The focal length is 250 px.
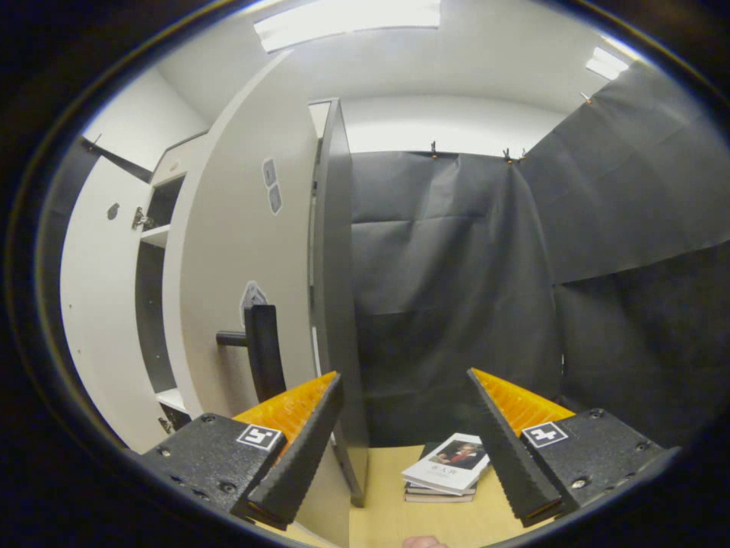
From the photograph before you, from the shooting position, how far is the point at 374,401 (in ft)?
2.623

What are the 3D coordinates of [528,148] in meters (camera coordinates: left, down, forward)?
(-0.794, -0.742, 0.870)

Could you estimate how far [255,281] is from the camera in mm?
210

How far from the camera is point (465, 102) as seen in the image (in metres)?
1.016

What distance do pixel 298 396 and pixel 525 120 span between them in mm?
1692

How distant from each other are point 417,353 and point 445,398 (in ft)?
0.807

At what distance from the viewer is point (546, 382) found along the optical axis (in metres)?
0.692

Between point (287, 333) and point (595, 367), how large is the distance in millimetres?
998

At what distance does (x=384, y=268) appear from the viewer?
863 millimetres

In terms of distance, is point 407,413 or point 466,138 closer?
point 407,413

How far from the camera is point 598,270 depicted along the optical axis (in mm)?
521

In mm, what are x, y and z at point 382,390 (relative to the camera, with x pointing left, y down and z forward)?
(-51, 486, 806)

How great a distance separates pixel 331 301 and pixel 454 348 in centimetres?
62.0

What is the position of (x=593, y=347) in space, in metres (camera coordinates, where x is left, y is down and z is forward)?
(-0.804, 0.300, 0.537)

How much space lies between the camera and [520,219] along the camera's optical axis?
0.817 metres

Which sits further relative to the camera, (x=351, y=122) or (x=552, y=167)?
(x=351, y=122)

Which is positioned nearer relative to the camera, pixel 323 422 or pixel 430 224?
pixel 323 422

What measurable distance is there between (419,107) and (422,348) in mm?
1389

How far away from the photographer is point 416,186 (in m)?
0.917

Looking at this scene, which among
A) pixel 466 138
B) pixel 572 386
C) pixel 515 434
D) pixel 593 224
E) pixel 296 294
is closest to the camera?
pixel 515 434

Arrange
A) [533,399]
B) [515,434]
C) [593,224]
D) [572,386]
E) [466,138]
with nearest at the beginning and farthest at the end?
1. [515,434]
2. [533,399]
3. [593,224]
4. [572,386]
5. [466,138]

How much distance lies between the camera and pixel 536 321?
2.439 feet

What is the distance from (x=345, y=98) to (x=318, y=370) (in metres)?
1.642
